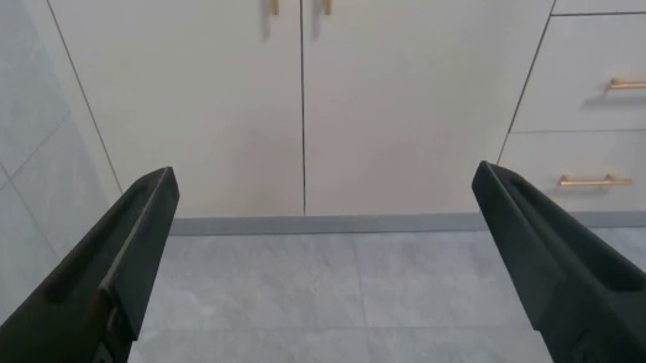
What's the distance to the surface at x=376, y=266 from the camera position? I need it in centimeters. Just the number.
98.7
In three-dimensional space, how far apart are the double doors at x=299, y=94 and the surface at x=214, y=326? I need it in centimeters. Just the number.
51.2
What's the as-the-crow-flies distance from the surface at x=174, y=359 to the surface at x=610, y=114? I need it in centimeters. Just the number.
99.3
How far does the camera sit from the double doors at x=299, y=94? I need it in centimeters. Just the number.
76.0
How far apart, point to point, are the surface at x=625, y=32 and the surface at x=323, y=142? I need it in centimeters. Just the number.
56.1
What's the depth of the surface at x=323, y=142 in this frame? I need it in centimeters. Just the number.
83.3
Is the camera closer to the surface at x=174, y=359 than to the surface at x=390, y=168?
yes
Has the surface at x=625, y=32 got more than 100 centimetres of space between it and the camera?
no
